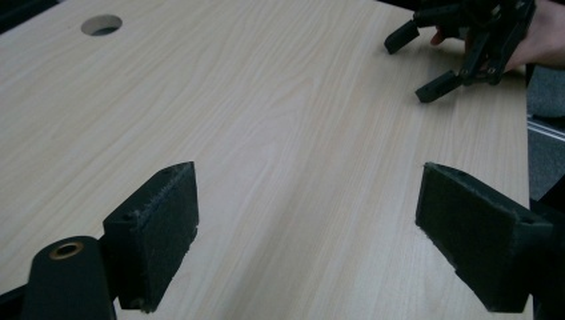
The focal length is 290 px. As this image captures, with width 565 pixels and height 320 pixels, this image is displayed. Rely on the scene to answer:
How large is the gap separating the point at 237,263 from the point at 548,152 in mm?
1356

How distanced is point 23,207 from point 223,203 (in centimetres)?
15.9

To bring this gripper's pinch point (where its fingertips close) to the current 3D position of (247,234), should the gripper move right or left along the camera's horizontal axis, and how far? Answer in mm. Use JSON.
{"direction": "left", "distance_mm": 38}

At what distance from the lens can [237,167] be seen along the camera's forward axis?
0.862ft

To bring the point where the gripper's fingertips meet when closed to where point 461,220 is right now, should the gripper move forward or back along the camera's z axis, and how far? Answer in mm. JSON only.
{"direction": "back", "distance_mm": 37}

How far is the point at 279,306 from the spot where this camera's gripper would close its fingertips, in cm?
13.0

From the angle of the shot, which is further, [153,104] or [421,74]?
[421,74]

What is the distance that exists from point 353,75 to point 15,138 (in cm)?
35.1

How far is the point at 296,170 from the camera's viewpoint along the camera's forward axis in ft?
0.868

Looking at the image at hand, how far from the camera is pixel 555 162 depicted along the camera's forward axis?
1.062 metres

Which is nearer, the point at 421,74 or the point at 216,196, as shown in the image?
the point at 216,196

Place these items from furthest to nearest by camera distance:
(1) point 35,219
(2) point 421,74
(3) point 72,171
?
(2) point 421,74 > (3) point 72,171 > (1) point 35,219

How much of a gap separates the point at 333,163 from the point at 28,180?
0.265 m

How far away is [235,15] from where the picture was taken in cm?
39.8

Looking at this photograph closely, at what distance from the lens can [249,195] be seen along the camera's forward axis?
0.248 m

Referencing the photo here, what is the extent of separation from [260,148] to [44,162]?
0.192 m

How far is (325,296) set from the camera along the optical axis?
20.7 centimetres

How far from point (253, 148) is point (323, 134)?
0.071 metres

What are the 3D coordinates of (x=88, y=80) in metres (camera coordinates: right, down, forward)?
(-0.213, -0.087, 0.315)

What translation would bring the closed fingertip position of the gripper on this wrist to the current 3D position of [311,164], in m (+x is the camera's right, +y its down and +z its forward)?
(0.017, -0.003, 0.155)

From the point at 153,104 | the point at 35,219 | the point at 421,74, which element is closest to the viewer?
the point at 35,219

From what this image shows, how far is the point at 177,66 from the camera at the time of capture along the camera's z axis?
33.5 centimetres

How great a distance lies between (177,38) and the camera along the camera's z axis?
36.5cm

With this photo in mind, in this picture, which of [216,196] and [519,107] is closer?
[216,196]

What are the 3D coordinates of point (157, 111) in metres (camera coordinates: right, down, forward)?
(-0.127, -0.050, 0.295)

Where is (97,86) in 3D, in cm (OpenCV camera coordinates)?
(-20.0, -8.0, 31.0)

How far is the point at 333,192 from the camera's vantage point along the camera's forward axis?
0.833 feet
